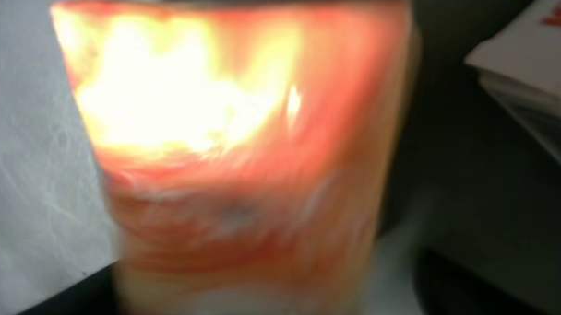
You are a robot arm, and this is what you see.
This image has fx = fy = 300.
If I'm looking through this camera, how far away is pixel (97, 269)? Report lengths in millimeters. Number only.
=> 98
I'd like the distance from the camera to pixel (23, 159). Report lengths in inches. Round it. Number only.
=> 3
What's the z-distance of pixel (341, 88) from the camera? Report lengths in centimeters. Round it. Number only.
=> 6
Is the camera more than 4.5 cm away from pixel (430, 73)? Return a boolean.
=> true
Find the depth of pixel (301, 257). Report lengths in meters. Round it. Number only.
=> 0.08
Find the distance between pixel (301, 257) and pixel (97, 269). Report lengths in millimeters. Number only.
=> 69
